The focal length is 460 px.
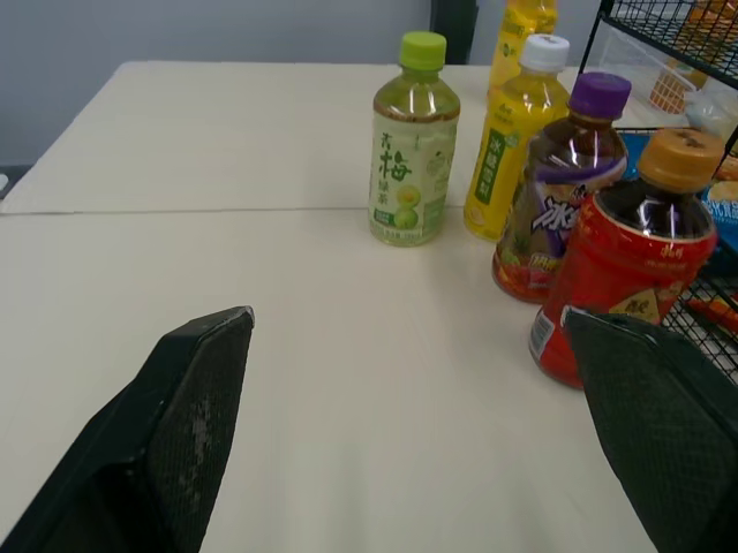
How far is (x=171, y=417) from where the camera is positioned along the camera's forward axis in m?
0.062

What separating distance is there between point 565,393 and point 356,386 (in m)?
0.125

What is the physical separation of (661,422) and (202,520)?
74 mm

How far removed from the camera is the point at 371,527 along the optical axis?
0.691 ft

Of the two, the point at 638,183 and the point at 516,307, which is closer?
the point at 638,183

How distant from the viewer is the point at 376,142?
1.089 feet

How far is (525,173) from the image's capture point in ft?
0.949

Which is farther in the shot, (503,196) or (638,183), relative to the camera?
(503,196)

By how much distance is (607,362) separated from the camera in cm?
8.6

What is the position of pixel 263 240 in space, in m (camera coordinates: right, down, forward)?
(-0.088, -0.031, 0.373)

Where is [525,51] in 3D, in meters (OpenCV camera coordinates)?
(0.105, -0.154, 0.306)

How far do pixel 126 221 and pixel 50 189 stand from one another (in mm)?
99

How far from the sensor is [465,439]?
0.808 ft

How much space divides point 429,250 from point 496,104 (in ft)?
0.397

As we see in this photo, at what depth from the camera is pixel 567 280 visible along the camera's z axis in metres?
0.256

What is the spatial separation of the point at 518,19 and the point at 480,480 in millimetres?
514

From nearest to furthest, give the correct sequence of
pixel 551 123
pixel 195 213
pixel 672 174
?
1. pixel 672 174
2. pixel 551 123
3. pixel 195 213

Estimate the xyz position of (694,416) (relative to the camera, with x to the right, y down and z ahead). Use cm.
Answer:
(4.6, 2.0, 6.3)

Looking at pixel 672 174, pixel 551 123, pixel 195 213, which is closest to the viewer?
pixel 672 174

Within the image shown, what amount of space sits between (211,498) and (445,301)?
0.874 feet

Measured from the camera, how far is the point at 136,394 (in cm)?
6.3

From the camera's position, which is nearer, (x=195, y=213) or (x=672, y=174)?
(x=672, y=174)

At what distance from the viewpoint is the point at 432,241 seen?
38.1 centimetres
